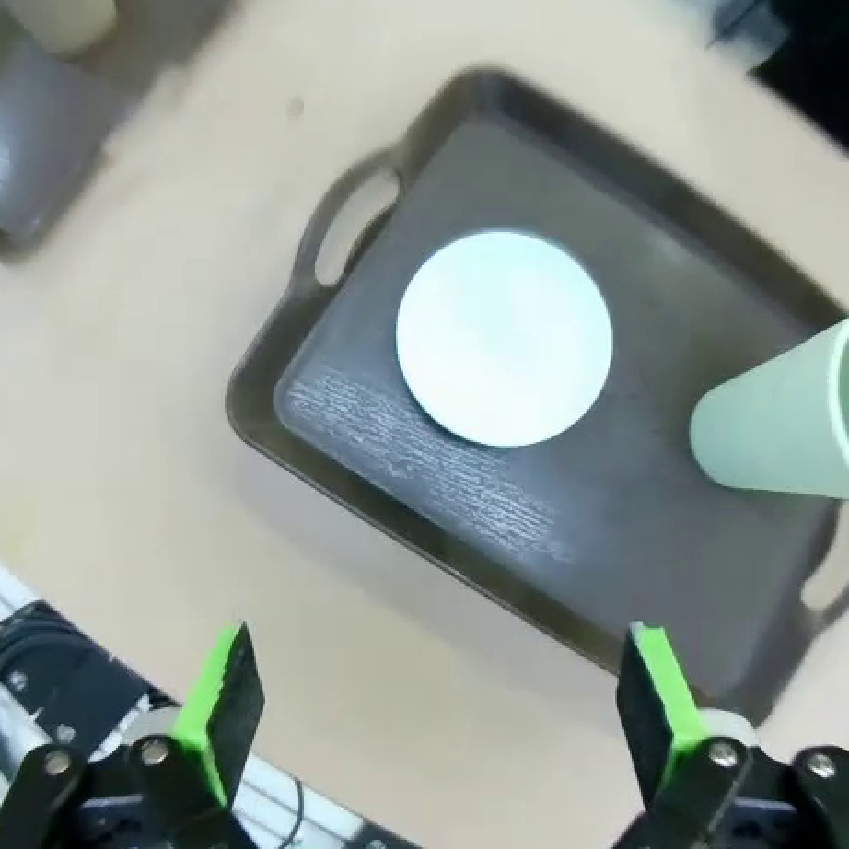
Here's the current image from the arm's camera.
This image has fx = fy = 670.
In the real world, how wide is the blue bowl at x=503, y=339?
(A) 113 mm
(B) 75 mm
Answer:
A
